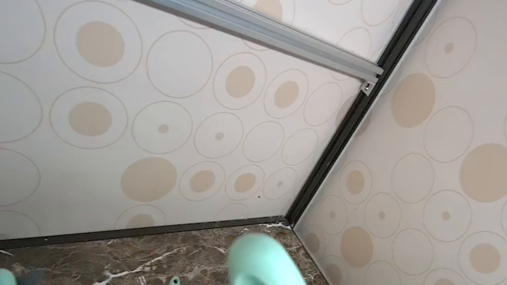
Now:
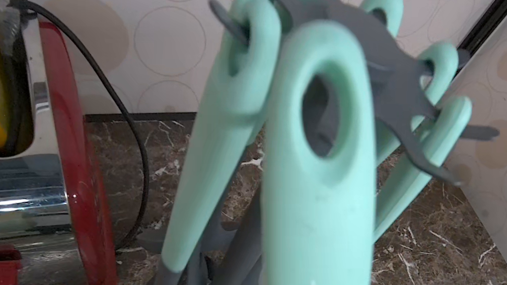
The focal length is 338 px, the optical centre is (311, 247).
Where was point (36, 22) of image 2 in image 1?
out of view
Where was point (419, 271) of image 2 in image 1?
out of view
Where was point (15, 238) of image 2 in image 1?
out of view
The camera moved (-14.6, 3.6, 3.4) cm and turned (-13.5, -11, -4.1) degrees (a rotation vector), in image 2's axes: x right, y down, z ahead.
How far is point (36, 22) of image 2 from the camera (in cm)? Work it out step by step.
In image 1: out of view, so can't triangulate
Depth ≈ 31.1 cm
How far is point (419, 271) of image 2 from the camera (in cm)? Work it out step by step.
In image 1: out of view, so can't triangulate
Depth ≈ 64.6 cm
